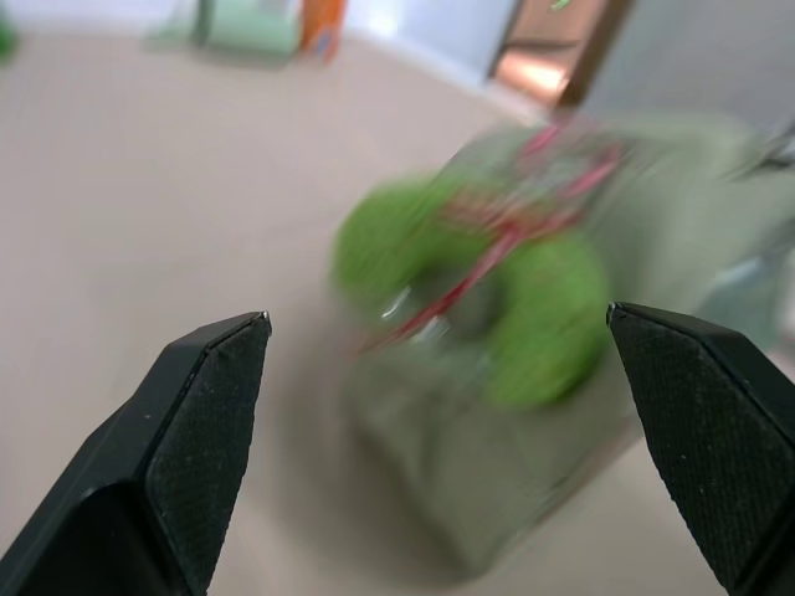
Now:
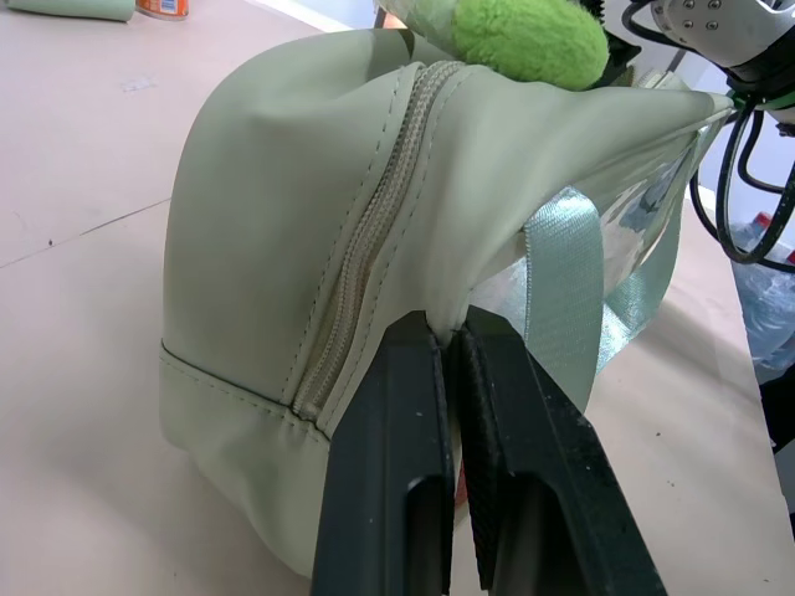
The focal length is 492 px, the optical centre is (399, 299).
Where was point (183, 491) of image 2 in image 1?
[335, 433]
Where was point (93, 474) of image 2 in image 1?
[273, 408]
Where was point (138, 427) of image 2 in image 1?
[302, 382]
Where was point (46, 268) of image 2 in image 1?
[235, 254]
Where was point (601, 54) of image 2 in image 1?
moved
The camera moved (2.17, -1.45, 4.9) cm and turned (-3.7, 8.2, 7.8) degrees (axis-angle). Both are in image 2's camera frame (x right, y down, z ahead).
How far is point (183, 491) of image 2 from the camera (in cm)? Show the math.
Same point in image 1: (335, 433)
Lens distortion: small
Without the rotation = (335, 433) rotated by (3.7, -8.2, -7.8) degrees = (280, 415)
Shift in x = 280 - 183 = 97 px
Pixels from centre = 280 - 399 = -119 px
Depth = (focal length * move right - pixels from centre * move ahead) / shift = (492 * 2.17 - (-119) * 4.9) / 97 = (1067.64 - (-583.1)) / 97 = 1650.74 / 97 = 17.0 cm
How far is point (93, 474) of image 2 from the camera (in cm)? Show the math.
Same point in image 1: (273, 408)
Lens distortion: small
Without the rotation = (273, 408) rotated by (3.7, -8.2, -7.8) degrees = (212, 401)
Shift in x = 212 - 93 = 119 px
Pixels from centre = 212 - 399 = -187 px
Depth = (focal length * move right - pixels from centre * move ahead) / shift = (492 * 2.17 - (-187) * 4.9) / 119 = (1067.64 - (-916.3)) / 119 = 1983.94 / 119 = 16.7 cm
